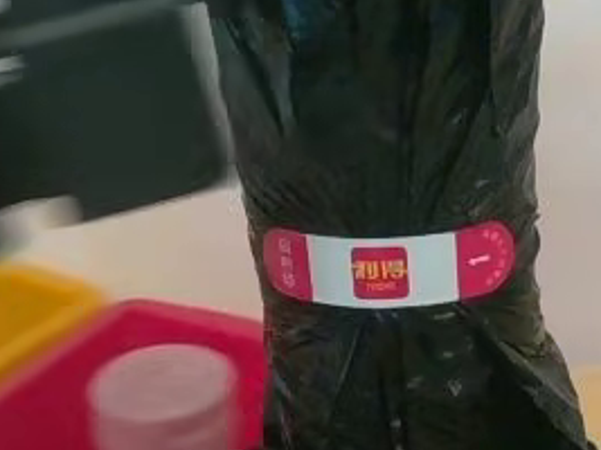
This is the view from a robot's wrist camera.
From the viewpoint of this photo, pixel column 66, row 367 is 37.1 centimetres away.
The estimated depth of pixel column 314, row 203 from the camera is 11.8 centimetres.
From where the picture was taken, pixel column 41, row 298 is about 43.3 centimetres away.
Seen from the camera, pixel column 64, row 399 lies at a depth of 37.1 centimetres.
